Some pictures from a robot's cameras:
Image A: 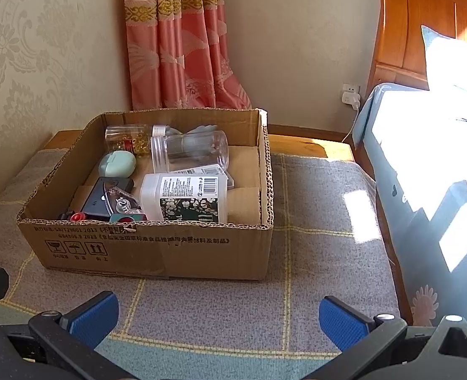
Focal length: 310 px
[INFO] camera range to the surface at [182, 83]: 0.95 meters
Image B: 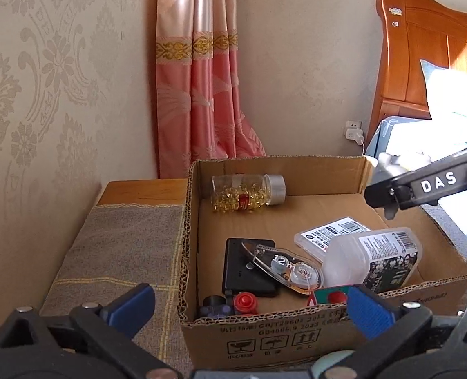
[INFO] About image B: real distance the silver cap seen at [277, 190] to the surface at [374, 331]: 0.28 meters
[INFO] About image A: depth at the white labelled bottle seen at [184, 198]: 0.29 meters
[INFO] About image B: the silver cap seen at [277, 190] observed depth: 0.38 meters
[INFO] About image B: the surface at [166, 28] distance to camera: 0.71 meters
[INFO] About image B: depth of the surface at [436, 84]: 1.11 meters
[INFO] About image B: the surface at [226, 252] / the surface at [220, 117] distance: 0.81 meters
